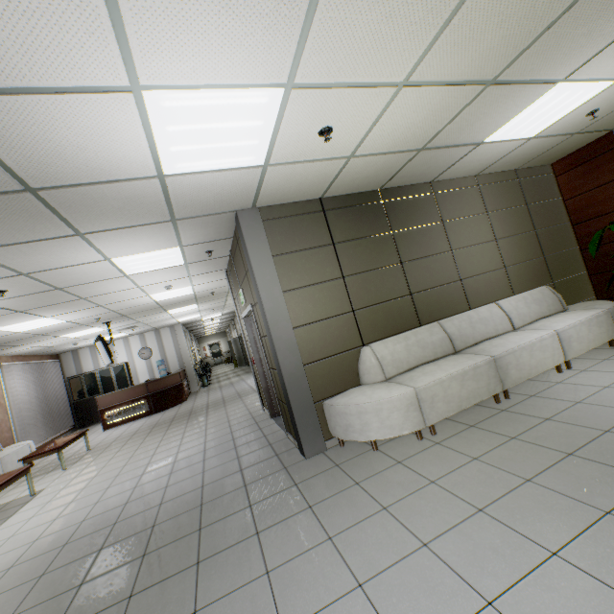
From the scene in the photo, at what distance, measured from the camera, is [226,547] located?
2588mm

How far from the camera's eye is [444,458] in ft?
9.78

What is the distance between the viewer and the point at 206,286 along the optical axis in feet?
26.5

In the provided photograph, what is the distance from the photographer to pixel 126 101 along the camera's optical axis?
194cm

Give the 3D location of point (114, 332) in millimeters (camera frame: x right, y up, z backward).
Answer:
(-7191, -950, -11477)

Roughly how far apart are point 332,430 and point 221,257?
377 centimetres

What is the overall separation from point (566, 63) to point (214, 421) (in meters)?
8.10

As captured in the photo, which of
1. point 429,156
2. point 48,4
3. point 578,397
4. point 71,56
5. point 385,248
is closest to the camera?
point 48,4

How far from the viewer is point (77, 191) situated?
2689 mm

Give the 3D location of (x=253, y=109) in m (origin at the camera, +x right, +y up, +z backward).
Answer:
(-0.40, 1.50, -2.33)

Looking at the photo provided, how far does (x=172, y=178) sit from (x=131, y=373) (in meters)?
13.5

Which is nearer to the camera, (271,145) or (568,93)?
(271,145)

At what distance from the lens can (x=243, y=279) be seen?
5.09 meters

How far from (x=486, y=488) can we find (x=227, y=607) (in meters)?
2.03

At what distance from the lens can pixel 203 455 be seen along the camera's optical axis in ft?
16.7

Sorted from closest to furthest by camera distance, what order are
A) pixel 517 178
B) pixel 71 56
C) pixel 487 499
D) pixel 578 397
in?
pixel 71 56
pixel 487 499
pixel 578 397
pixel 517 178

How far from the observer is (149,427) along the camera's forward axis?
888cm

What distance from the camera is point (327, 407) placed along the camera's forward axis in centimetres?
388

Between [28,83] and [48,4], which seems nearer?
[48,4]

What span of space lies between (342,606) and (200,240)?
4400mm

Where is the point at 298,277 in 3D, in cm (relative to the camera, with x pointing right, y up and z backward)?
(-11, 40, -415)

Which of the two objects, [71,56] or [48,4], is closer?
[48,4]

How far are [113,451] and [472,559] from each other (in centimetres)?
792
